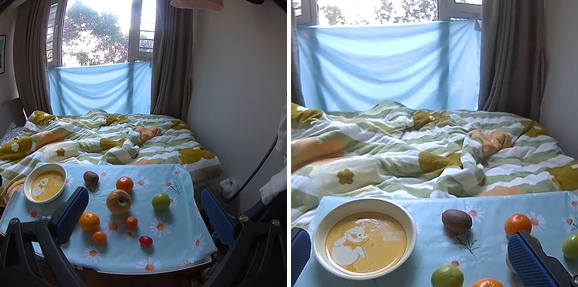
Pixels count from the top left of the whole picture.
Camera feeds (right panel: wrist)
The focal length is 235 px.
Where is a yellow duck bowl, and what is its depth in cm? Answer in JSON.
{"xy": [365, 239], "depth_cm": 43.6}
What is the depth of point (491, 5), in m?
1.162
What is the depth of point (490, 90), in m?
1.510
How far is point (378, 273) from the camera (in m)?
0.340
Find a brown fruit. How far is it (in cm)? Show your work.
Position in the image: (456, 220)
Opposite edges: (442, 213), (471, 228)
Size in pixels = sqrt((471 - 442)^2 + (228 - 213)^2) = 33 px
Actual size ≈ 6.5 cm
Depth = focal length * actual size / size in pixels = 235 * 6.5 / 33 = 46.3 cm
